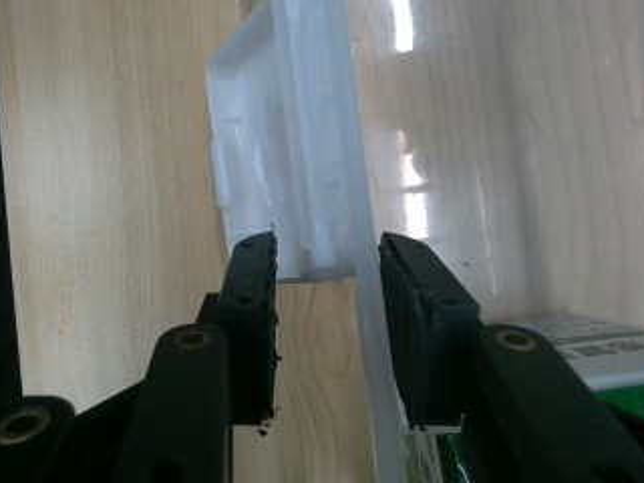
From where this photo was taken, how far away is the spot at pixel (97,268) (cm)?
I'd estimate 17.7 cm.
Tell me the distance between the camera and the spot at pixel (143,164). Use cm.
It's 18.0 cm away.
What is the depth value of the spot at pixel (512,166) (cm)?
Somewhere near 18.3 cm.
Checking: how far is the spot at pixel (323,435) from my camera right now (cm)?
17.7 cm, roughly.
